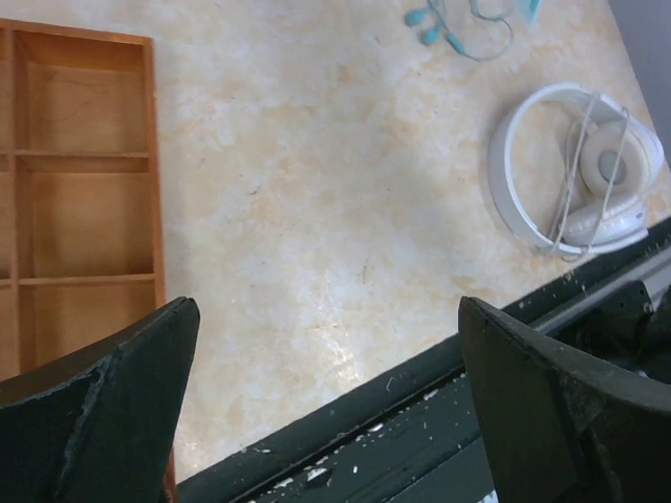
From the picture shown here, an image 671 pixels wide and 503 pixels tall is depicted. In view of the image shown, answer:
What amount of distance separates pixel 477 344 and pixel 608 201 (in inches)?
16.76

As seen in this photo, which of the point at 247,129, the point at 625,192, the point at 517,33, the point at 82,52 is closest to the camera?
the point at 82,52

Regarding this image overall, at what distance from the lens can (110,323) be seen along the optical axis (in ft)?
1.085

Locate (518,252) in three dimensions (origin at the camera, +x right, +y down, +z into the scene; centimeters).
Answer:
(19.8, 0.1, 49.3)

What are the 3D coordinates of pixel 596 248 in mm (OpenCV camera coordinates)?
(266, -3, 465)

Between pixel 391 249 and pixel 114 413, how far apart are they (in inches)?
14.19

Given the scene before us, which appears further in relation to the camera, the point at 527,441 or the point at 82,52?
the point at 82,52

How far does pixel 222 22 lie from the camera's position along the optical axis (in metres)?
0.395

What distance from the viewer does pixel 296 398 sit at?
38.2 centimetres

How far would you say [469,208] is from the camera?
0.475 m

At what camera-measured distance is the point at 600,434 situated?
7.2 centimetres

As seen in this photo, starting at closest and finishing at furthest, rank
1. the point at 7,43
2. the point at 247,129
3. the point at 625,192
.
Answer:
the point at 7,43 < the point at 247,129 < the point at 625,192

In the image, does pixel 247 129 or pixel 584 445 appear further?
pixel 247 129

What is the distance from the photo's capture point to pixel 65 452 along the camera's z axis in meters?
0.072

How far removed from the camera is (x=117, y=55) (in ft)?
1.084

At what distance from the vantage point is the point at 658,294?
22.40 inches

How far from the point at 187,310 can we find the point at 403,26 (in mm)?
433

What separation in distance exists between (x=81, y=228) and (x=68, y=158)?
0.054 metres

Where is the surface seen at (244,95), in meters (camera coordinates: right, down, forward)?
(-0.080, -0.136, 0.395)

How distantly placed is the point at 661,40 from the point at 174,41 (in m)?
0.645

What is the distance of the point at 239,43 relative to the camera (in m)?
0.398

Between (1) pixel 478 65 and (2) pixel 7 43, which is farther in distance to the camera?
(1) pixel 478 65

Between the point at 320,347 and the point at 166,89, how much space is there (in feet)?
0.829
